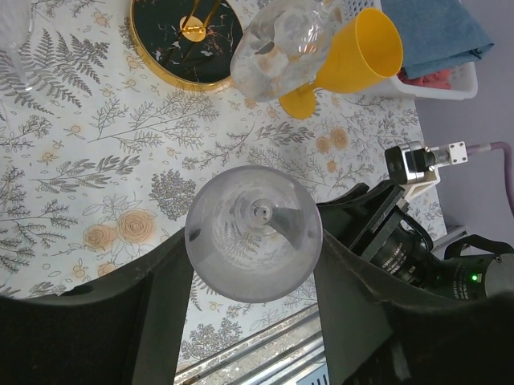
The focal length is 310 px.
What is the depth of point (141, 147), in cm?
37.8
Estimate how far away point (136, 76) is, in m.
0.385
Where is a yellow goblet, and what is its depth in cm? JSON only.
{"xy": [356, 71], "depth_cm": 36.2}
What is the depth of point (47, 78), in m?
0.338
